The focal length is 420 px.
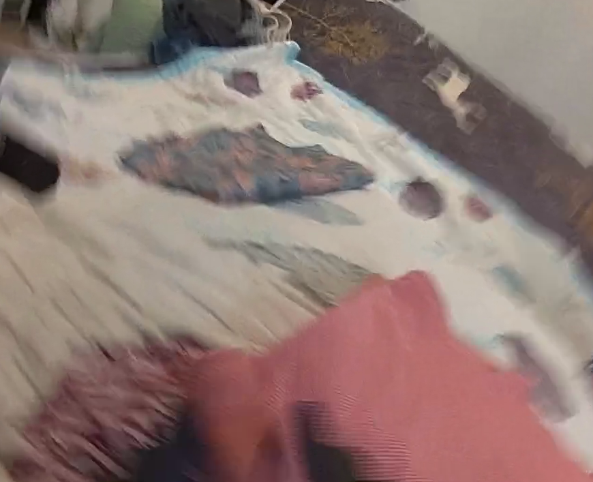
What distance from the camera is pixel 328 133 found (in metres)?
0.944

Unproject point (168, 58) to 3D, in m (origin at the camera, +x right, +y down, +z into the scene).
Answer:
(-0.324, -0.499, 1.023)

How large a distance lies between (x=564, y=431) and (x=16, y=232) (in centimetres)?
41.2

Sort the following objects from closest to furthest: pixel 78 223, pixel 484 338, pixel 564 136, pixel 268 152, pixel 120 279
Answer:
pixel 120 279 < pixel 78 223 < pixel 484 338 < pixel 268 152 < pixel 564 136

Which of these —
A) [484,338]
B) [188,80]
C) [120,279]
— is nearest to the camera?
[120,279]

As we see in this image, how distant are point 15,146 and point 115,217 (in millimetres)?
139

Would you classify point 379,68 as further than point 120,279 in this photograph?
Yes

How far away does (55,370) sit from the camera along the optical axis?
117 millimetres

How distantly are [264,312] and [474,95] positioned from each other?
1.247m

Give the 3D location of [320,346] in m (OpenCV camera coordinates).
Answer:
(0.010, 0.041, 0.164)

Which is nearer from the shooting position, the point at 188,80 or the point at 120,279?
the point at 120,279

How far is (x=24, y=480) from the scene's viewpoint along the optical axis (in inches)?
3.17

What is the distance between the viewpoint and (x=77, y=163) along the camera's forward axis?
1.428 feet

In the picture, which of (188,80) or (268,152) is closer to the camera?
(268,152)

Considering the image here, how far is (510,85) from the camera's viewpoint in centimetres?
124.7

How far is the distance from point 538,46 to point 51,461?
5.248ft

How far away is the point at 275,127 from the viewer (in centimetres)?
85.7

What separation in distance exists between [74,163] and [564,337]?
877mm

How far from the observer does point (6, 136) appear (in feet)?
0.392

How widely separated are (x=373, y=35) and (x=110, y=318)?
136.1cm

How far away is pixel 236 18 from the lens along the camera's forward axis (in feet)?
3.566

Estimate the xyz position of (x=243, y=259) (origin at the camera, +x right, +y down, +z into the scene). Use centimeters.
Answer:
(-3.0, 1.1, 24.3)

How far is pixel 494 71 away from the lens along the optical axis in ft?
4.155
